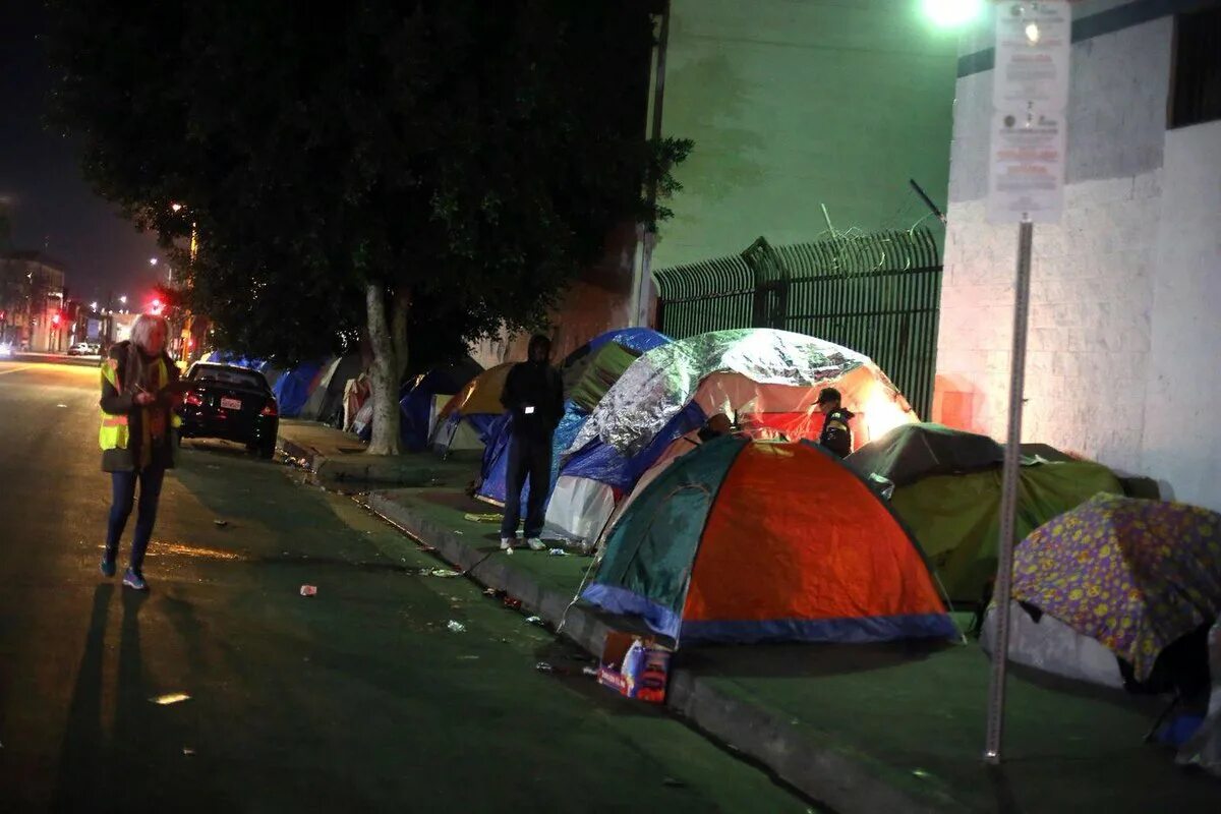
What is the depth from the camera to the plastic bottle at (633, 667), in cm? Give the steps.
Edges: (639, 638), (626, 696)
Real size parallel to the image plane ≈ 32.9 cm
Size in the image = √((639 − 626)² + (696 − 638)²) = 59 px
Focal length ≈ 1320 px
Depth = focal length × real size / size in the image = 1320 × 32.9 / 59 = 736.1 cm
